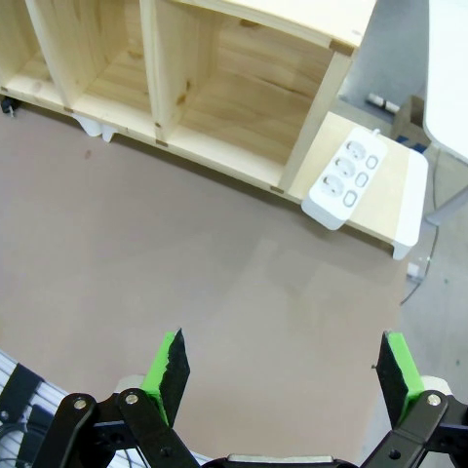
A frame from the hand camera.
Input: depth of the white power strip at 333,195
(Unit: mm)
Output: roughly 495 mm
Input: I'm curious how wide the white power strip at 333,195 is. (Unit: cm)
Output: roughly 6.8 cm
